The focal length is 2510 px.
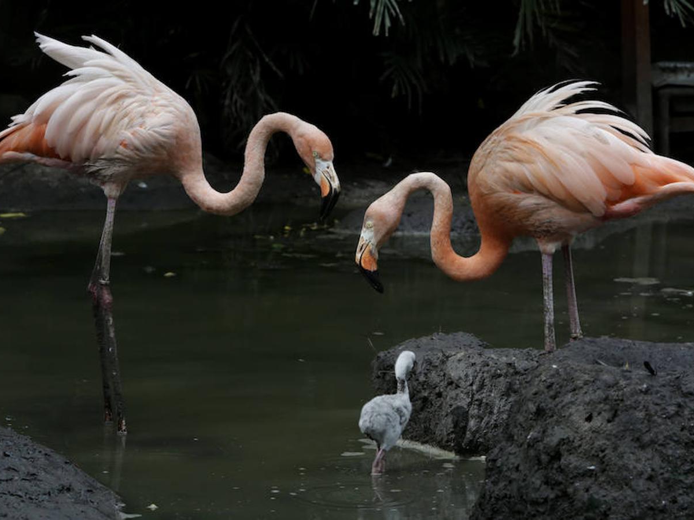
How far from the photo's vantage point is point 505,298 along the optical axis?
50.2 feet

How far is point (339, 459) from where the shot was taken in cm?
1026

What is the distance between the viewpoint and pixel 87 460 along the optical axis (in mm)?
10258

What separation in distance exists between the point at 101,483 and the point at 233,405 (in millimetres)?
2230

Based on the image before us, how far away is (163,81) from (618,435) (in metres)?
17.4

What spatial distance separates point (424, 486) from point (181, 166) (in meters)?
3.03

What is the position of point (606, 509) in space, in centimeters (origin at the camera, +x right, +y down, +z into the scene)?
(78, 75, 753)

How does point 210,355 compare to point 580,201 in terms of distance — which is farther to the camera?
point 210,355

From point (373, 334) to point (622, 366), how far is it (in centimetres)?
498

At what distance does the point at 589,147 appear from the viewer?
35.7 ft

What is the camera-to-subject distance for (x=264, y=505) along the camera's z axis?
913 centimetres

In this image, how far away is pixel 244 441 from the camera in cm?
1066

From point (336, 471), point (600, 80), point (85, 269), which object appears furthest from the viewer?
point (600, 80)

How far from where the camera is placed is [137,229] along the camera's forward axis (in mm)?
19812

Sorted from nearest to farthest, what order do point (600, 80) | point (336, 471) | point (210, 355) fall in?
1. point (336, 471)
2. point (210, 355)
3. point (600, 80)

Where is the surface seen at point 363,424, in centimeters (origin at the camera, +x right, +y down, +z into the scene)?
(6, 63, 960)

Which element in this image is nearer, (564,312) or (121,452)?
(121,452)

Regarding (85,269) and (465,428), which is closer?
(465,428)

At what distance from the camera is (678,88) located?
24.1 m

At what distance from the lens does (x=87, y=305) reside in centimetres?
1508

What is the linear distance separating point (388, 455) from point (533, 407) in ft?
7.92

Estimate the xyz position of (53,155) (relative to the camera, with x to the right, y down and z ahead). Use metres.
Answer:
(-1.42, -0.51, 12.16)

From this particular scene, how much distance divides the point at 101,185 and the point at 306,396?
1.51 metres
